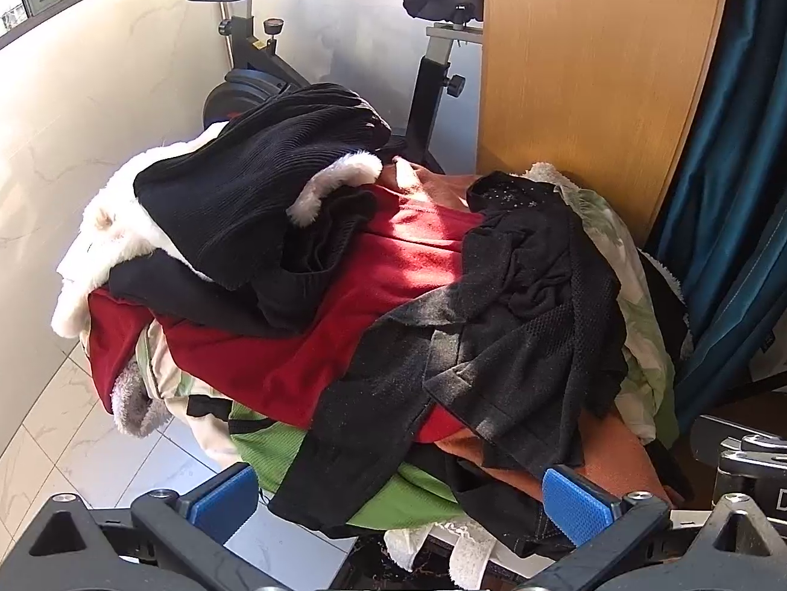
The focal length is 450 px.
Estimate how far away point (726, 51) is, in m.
0.34
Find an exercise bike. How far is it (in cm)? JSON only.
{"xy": [259, 76], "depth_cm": 103.0}
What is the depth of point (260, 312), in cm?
46.6
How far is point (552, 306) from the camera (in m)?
0.40
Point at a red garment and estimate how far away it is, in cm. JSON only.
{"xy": [406, 253], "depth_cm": 47.9}
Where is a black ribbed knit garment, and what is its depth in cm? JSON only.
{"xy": [222, 198], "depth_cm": 43.6}
